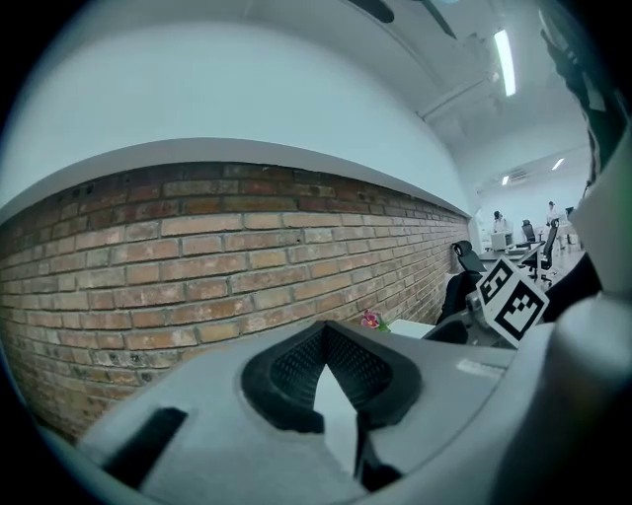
Can you tell how far point column 394, row 142 is from the camera?
1) 1405 mm 2) 675 mm
2)
Can you tell how far point column 347, row 308 is from the camera?
1) 532 mm 2) 264 mm
1)
Can you tell how far point column 198, row 159 is from the camera?
1) 120 mm 2) 191 mm 3) 302 mm
3)
Can you tell how far point column 306, row 188 is from the camera?
1) 519 mm 2) 960 mm
1)
Can you tell how far point column 205, row 199 is from the camera?
1) 91 mm 2) 355 mm 3) 180 mm
2)
Can you tell how far point column 244, row 260 is from the camera?
1) 1202 mm 2) 2110 mm 3) 685 mm 4) 390 mm
4)
